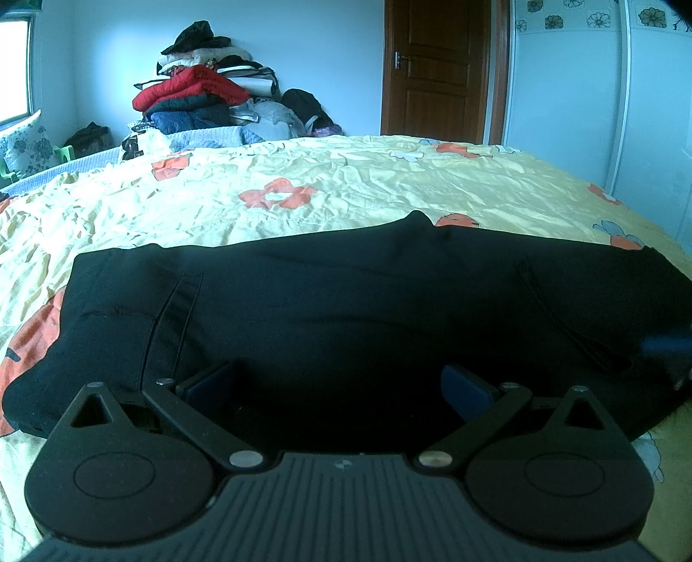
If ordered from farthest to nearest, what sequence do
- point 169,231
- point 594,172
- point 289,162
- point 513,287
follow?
point 594,172
point 289,162
point 169,231
point 513,287

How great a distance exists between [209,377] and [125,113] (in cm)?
284.2

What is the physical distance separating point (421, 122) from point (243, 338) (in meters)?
2.508

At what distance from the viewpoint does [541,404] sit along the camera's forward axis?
0.082 meters

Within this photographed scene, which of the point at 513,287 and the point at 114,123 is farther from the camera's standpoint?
the point at 114,123

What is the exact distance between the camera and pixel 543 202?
379 mm

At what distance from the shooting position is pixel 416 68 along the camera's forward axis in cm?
194.4

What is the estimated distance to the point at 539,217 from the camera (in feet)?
1.071

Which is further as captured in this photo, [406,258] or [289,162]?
[289,162]

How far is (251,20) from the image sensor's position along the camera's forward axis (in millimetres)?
1648

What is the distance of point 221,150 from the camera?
0.619 m

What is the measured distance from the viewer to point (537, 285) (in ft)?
0.636

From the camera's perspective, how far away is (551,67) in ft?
2.727

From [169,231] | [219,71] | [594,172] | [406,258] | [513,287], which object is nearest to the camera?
[513,287]

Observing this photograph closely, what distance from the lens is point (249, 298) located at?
17.8 centimetres

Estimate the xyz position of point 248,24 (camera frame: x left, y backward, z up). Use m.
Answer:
(0.688, -1.665, 1.928)

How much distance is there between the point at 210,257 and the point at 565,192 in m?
0.524

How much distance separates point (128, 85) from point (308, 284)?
9.150ft

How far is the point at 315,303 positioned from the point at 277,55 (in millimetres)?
2436

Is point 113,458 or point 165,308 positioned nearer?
point 113,458

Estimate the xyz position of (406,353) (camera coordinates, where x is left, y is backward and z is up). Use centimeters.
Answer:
(-2.9, -14.7, -3.0)

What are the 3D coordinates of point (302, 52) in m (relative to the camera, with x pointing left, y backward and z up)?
(0.299, -1.859, 1.724)

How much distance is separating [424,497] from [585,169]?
3.904ft
